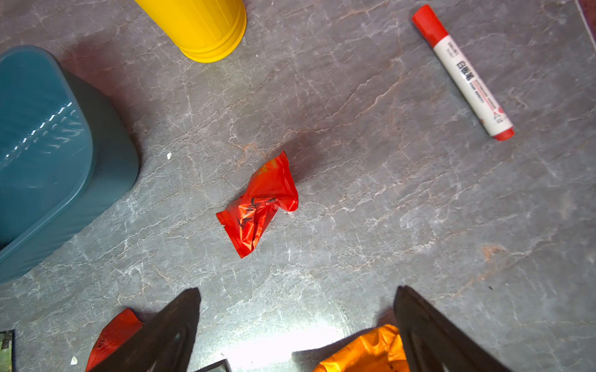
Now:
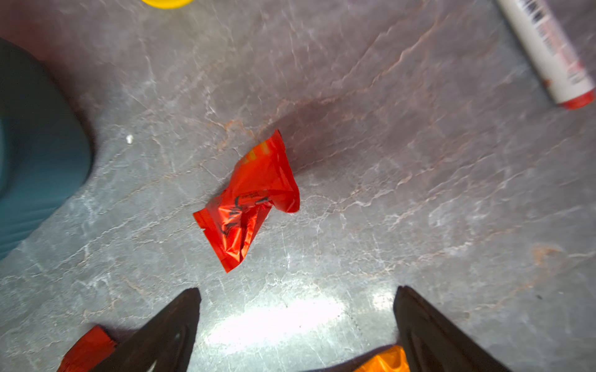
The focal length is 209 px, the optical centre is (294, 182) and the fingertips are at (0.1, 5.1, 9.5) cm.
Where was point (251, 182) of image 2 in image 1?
[263, 188]
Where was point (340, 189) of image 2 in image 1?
[331, 198]
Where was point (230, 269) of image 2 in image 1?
[244, 256]
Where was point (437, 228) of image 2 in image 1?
[407, 230]
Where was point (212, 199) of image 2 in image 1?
[231, 203]
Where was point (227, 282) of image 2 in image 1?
[238, 272]
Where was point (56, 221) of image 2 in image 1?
[104, 219]
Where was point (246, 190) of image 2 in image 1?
[259, 193]
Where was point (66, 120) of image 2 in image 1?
[124, 141]
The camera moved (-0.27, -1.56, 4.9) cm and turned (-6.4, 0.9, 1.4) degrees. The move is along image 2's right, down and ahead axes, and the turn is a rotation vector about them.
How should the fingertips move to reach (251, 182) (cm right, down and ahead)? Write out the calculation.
Same point in image 1: (263, 188)
Lens distortion: small
Corrected for the turn = (263, 188) rotated by (6.4, -0.9, -1.4) degrees = (259, 165)
Disparity in y = 165 - 182 = -17 px
Pixels from centre = 165 - 182 = -17 px
Depth = (focal length · move down - pixels from centre · move ahead) / disparity = (209 · (-1.56) - (-17) · 4.9) / (-17) = (-326.04 - (-83.3)) / (-17) = -242.74 / (-17) = 14.3 cm
Right of the camera = (x - centre x) · depth / focal length = (251 - 294) · 14.3 / 209 = -2.9 cm
Down from the camera = (y - centre y) · depth / focal length = (182 - 182) · 14.3 / 209 = 0.0 cm
From the fingertips = (right, down, depth) - fingertips = (-2.9, 0.0, 14.3) - (0.1, 5.1, 9.5) = (-3.0, -5.1, 4.8) cm
If I closed now, would that point be between the fingertips? no
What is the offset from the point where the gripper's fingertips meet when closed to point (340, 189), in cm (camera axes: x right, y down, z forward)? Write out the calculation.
Same point in image 1: (331, 198)
Lens distortion: small, but non-square pixels can throw off triangulation
Depth by eye ≈ 17.0 cm
Right of the camera = (x - centre x) · depth / focal length = (340 - 294) · 17.0 / 209 = 3.7 cm
Down from the camera = (y - centre y) · depth / focal length = (189 - 182) · 17.0 / 209 = 0.6 cm
From the fingertips = (right, down, depth) - fingertips = (3.7, 0.6, 17.0) - (0.1, 5.1, 9.5) = (3.6, -4.5, 7.5) cm
If I closed now, would that point be between the fingertips? no
